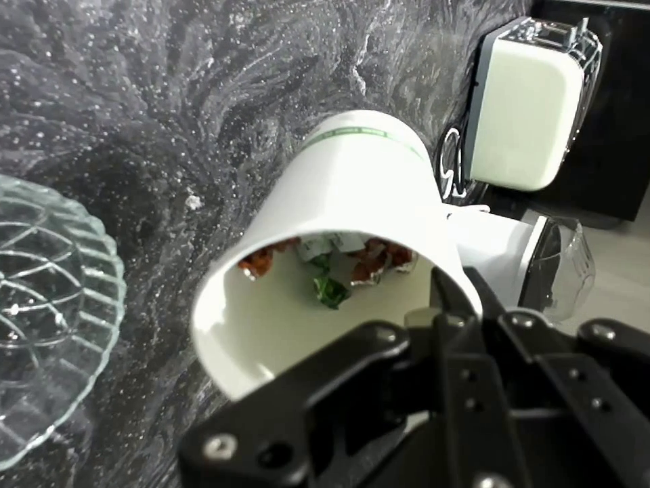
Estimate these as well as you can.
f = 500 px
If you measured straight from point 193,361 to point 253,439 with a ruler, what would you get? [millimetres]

339 millimetres

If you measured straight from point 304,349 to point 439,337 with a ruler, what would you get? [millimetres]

77 millimetres

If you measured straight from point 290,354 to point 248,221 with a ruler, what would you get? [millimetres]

247 millimetres

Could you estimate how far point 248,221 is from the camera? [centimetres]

41.4 centimetres

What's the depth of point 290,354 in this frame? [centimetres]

17.9 centimetres

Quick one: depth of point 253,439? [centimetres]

8.8 centimetres

